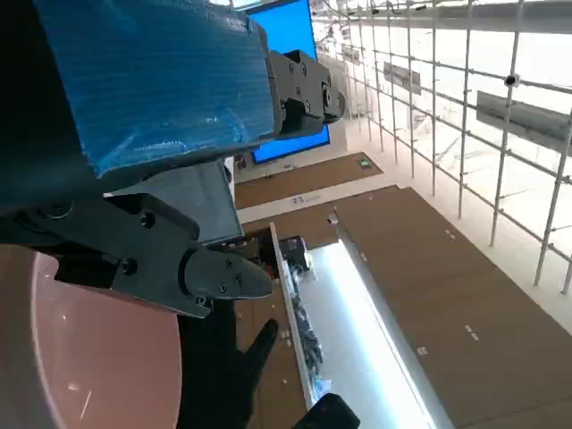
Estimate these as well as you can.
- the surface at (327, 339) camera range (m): 2.57
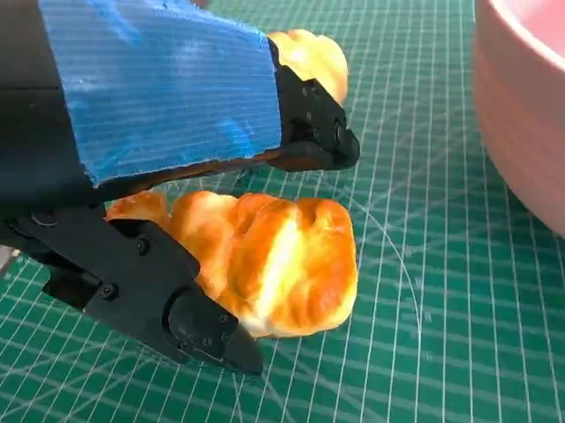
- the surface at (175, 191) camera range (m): 0.20
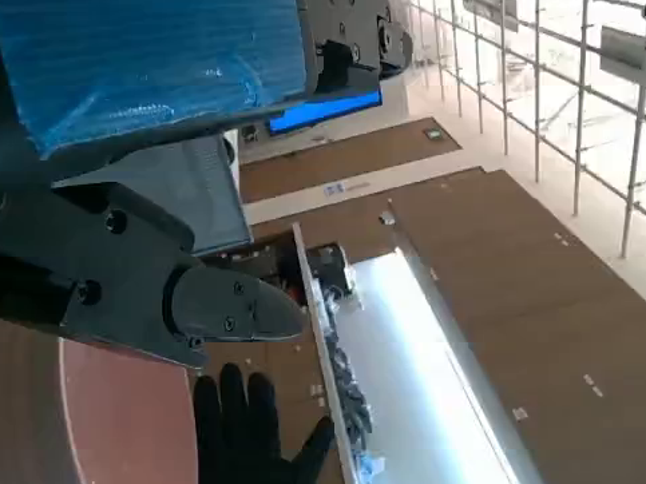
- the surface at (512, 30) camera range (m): 4.07
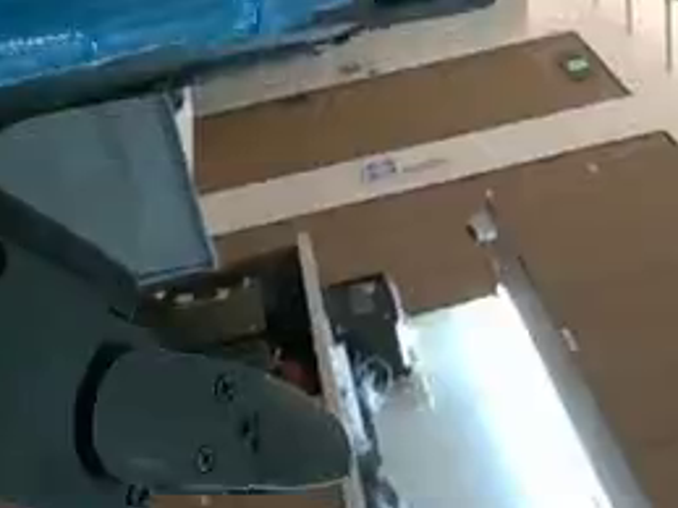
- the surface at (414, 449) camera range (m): 2.94
